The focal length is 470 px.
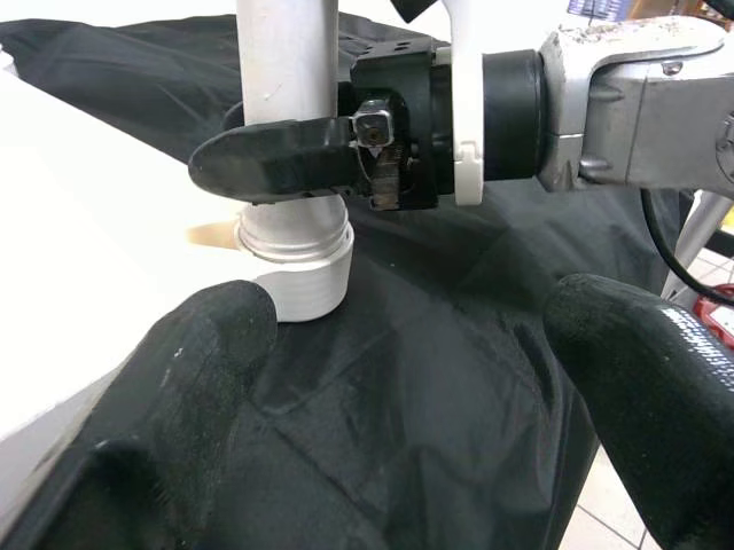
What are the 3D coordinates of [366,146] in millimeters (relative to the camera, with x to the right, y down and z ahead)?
(-1, -42, 148)

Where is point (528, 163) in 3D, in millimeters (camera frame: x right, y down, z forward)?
(56, -40, 164)

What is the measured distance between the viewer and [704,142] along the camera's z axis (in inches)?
5.67

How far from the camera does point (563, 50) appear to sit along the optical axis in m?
0.15

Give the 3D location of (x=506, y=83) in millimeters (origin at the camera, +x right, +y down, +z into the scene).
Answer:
(46, -65, 154)

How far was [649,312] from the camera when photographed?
0.07 metres

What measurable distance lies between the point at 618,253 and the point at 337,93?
0.661ft

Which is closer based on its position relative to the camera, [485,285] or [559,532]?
[559,532]

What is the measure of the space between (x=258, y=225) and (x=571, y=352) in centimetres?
13.8

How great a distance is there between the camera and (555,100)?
150 mm

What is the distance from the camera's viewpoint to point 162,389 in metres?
0.06

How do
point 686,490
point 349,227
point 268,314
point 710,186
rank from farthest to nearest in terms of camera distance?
point 349,227 > point 710,186 > point 268,314 > point 686,490

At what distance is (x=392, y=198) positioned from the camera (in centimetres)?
16.9

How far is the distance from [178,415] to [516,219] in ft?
0.88

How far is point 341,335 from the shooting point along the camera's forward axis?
0.21 meters

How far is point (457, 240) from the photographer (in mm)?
273

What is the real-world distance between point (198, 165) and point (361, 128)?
5.8 centimetres

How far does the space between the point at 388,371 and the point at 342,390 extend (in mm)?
22

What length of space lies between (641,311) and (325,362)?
0.468 ft

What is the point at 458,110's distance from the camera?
14.5cm

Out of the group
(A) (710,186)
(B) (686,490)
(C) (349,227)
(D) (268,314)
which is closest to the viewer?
(B) (686,490)

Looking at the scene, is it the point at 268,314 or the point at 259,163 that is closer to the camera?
the point at 268,314
